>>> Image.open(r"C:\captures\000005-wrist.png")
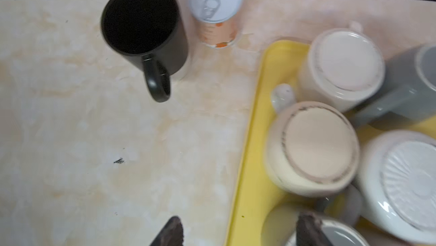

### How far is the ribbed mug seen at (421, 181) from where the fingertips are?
198 mm

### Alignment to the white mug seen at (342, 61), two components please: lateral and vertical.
116 mm right, then 8 mm up

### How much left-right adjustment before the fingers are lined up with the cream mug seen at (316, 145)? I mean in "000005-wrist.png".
74 mm right

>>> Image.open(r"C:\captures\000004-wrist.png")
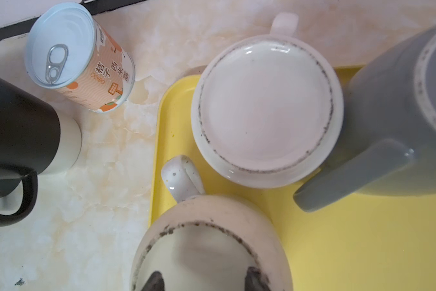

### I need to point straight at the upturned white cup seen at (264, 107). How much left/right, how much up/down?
34 mm right, then 57 mm up

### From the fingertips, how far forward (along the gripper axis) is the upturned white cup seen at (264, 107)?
52 mm

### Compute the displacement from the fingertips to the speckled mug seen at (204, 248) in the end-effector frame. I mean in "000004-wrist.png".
2 mm right, then 7 mm up, then 11 mm forward

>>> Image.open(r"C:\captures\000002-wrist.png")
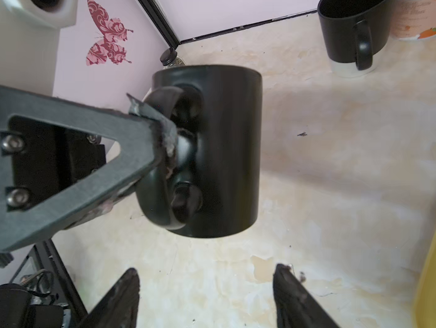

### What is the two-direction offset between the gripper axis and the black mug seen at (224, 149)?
13 mm right, then 37 mm up

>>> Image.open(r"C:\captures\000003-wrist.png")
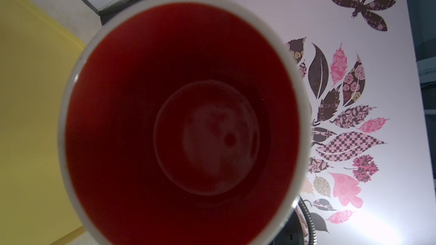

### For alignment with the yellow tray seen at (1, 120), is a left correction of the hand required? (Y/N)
Y

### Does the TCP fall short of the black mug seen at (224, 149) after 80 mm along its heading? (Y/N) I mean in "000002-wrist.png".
N

